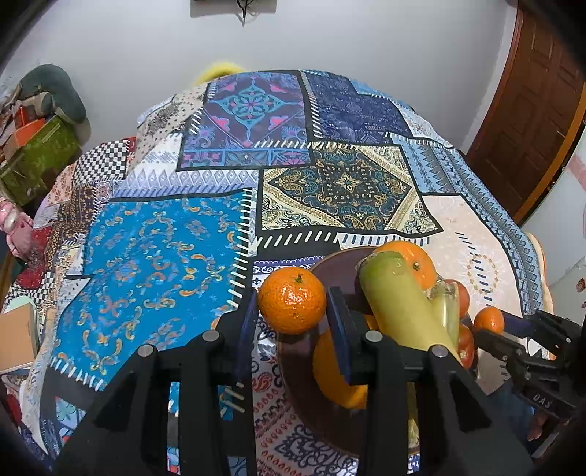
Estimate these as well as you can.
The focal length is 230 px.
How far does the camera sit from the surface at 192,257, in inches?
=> Somewhere near 8.0 inches.
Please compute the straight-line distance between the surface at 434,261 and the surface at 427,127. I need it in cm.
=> 36.9 centimetres or so.
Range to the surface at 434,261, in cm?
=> 22.7 centimetres or so.
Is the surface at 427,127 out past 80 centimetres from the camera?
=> No.
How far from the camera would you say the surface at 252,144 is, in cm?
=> It's roughly 32.2 centimetres from the lens.
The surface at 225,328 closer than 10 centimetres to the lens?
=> Yes.
